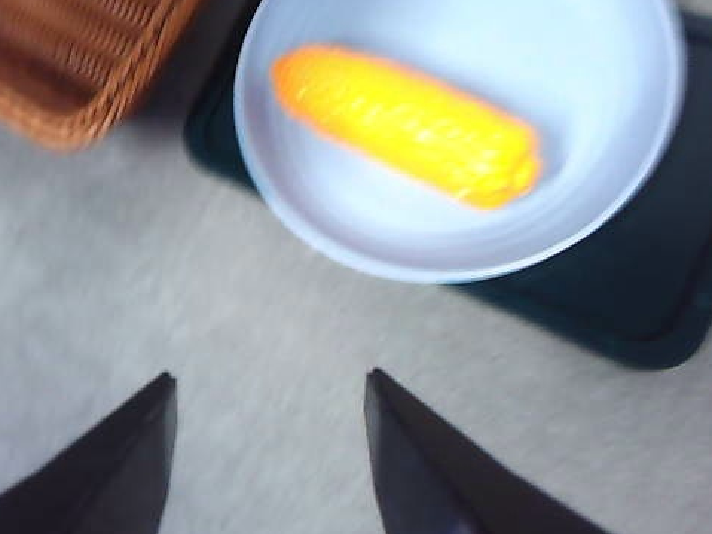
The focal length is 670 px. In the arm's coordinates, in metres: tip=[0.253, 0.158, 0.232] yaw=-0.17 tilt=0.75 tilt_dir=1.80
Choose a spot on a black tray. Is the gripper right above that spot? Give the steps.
Black tray: at (638, 289)
Going straight down, the gripper lands at: (418, 425)
Error right in the picture ≈ 0.098 m
Error up in the picture ≈ 0.058 m
Picture right, in the arm's axes = (cos(yaw), sin(yaw)) = (cos(-0.17), sin(-0.17)) = (0.986, -0.169)
Picture up, in the arm's axes = (-sin(yaw), cos(yaw)) = (0.169, 0.986)
Move = error right × picture right + error up × picture up = 0.098 × (0.986, -0.169) + 0.058 × (0.169, 0.986) = (0.106, 0.041) m
New position = tip + move = (0.253, 0.158) + (0.106, 0.041) = (0.359, 0.199) m
Length of the move = √(0.106² + 0.041²) = 0.114 m
Lined up (within 0.02 m)? 0.114 ≥ 0.02, so no
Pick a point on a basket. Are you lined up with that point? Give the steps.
Basket: at (46, 9)
Going straight down, the gripper lands at: (418, 425)
Error right in the picture ≈ -0.209 m
Error up in the picture ≈ 0.245 m
Picture right, in the arm's axes = (cos(yaw), sin(yaw)) = (cos(-0.17), sin(-0.17)) = (0.986, -0.169)
Picture up, in the arm's axes = (-sin(yaw), cos(yaw)) = (0.169, 0.986)
Move = error right × picture right + error up × picture up = -0.209 × (0.986, -0.169) + 0.245 × (0.169, 0.986) = (-0.165, 0.277) m
New position = tip + move = (0.253, 0.158) + (-0.165, 0.277) = (0.088, 0.435) m
Length of the move = √((-0.165)² + 0.277²) = 0.322 m
Lined up (within 0.02 m)? 0.322 ≥ 0.02, so no
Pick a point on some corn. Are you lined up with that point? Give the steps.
Corn: at (424, 128)
Going straight down, the gripper lands at: (418, 425)
Error right in the picture ≈ 0.015 m
Error up in the picture ≈ 0.127 m
Picture right, in the arm's axes = (cos(yaw), sin(yaw)) = (cos(-0.17), sin(-0.17)) = (0.986, -0.169)
Picture up, in the arm's axes = (-sin(yaw), cos(yaw)) = (0.169, 0.986)
Move = error right × picture right + error up × picture up = 0.015 × (0.986, -0.169) + 0.127 × (0.169, 0.986) = (0.036, 0.123) m
New position = tip + move = (0.253, 0.158) + (0.036, 0.123) = (0.289, 0.281) m
Length of the move = √(0.036² + 0.123²) = 0.128 m
Lined up (within 0.02 m)? 0.128 ≥ 0.02, so no
